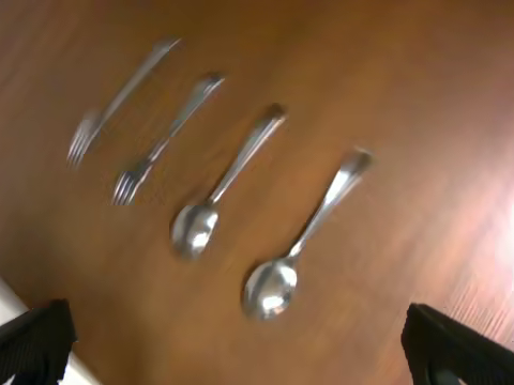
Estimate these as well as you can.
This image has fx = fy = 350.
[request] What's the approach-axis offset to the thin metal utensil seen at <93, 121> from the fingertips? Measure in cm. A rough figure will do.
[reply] 33cm
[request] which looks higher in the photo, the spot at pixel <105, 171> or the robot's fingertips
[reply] the spot at pixel <105, 171>
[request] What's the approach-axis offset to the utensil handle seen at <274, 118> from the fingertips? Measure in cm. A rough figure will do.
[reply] 28cm
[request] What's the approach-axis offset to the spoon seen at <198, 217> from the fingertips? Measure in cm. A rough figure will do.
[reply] 24cm
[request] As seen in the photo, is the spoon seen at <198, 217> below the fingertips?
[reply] no
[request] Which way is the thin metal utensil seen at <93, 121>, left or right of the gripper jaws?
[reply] left
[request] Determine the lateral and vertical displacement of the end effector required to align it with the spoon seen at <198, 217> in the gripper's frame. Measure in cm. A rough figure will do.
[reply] left by 4cm, then down by 10cm
